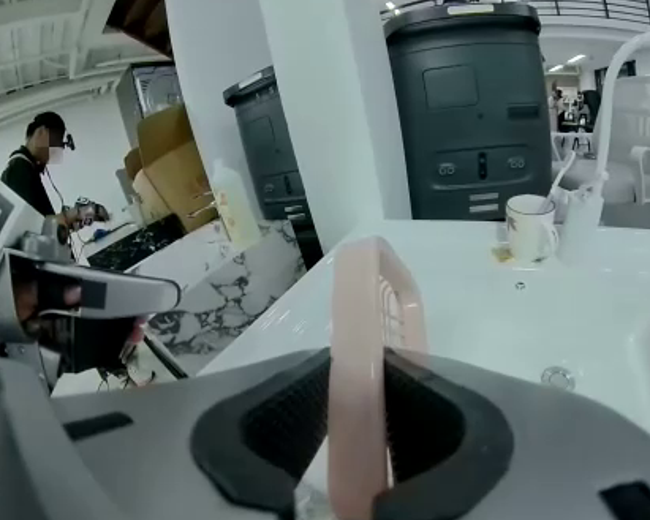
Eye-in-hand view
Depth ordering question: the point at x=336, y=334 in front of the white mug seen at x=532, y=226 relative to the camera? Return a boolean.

True

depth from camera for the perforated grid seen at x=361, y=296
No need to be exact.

11 cm.

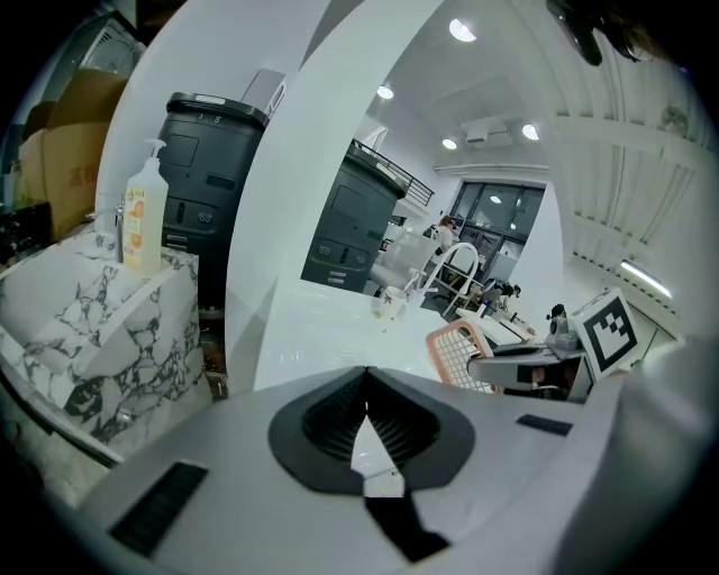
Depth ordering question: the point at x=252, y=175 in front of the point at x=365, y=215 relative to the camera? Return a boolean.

True

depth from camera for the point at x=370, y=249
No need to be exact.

96 cm.

